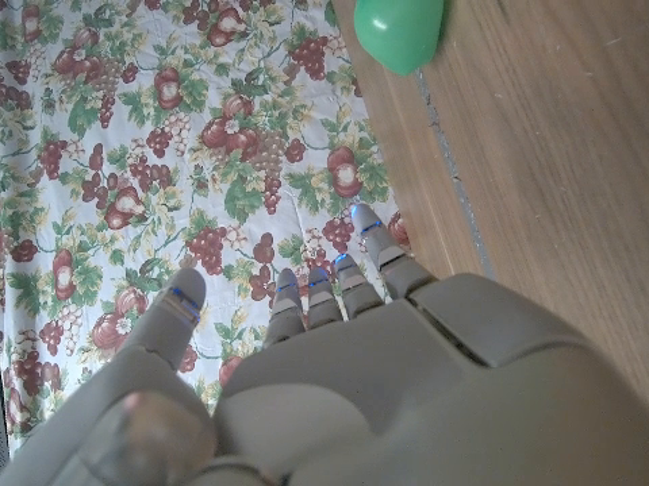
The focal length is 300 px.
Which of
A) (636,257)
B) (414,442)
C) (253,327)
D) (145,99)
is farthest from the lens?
(145,99)

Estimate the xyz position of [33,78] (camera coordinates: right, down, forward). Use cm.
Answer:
(-67.7, -35.0, 68.3)

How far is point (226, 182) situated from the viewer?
1.982 ft

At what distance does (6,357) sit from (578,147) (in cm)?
89.2

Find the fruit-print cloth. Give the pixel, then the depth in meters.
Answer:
(158, 150), 0.627 meters

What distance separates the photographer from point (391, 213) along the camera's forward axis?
0.578 meters

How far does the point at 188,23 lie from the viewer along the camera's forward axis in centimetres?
67.4

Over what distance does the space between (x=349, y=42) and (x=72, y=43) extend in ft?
2.113

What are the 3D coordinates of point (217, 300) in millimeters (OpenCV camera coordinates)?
(-205, 101, 565)

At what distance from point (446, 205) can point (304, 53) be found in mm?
467

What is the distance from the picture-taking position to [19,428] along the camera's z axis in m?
0.532

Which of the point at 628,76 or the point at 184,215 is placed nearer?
the point at 628,76

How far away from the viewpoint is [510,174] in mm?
232

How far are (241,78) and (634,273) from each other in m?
0.674

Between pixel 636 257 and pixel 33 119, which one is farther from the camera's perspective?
pixel 33 119

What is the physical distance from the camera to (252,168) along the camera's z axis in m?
0.606

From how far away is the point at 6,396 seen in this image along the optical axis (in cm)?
54.9

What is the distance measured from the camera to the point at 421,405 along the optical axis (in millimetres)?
54
